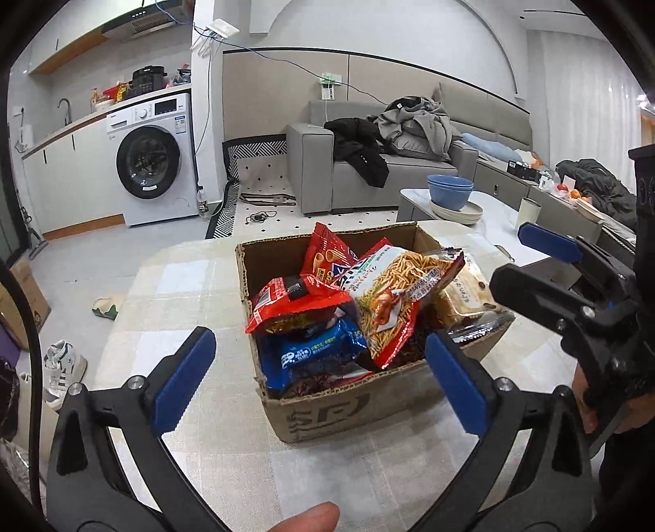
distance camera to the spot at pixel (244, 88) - 1.741 m
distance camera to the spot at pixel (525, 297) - 0.089 m
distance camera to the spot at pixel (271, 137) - 2.035 m
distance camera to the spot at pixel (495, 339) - 0.164 m
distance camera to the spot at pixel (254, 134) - 1.991 m
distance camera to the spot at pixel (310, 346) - 0.156 m
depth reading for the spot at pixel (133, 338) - 0.257 m
